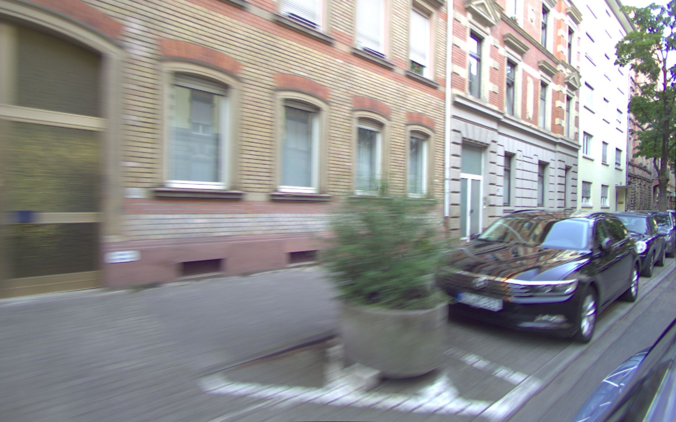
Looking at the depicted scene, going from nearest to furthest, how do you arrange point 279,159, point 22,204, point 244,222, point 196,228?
point 22,204, point 196,228, point 244,222, point 279,159

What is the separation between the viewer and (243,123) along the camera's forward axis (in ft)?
20.9

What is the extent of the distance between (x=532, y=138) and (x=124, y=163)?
1537 centimetres

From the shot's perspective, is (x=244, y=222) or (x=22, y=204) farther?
(x=244, y=222)

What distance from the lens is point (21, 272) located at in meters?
4.59

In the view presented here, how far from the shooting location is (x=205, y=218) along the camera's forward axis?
5.99 meters

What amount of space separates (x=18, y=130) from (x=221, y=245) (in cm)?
308

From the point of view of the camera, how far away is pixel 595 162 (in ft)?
70.3

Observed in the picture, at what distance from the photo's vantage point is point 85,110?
4.98 metres

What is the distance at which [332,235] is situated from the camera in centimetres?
319

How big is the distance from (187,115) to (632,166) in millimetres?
34490

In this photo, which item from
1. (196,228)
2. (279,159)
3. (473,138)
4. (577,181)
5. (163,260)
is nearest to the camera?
(163,260)

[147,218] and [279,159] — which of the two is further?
[279,159]

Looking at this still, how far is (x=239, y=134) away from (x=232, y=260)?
2.18 m

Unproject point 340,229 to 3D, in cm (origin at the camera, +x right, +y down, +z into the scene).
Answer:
(6, 19, 308)

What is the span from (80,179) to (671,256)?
15700 millimetres

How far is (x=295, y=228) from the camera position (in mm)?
7085

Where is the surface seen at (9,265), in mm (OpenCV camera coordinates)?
(-4174, 728, 4500)

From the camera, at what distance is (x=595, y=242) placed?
4481 millimetres

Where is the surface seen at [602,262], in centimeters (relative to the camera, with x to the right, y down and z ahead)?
(329, 66, 427)

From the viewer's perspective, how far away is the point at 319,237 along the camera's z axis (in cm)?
336

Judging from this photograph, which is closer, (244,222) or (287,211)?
(244,222)

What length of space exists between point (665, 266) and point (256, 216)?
34.9 ft
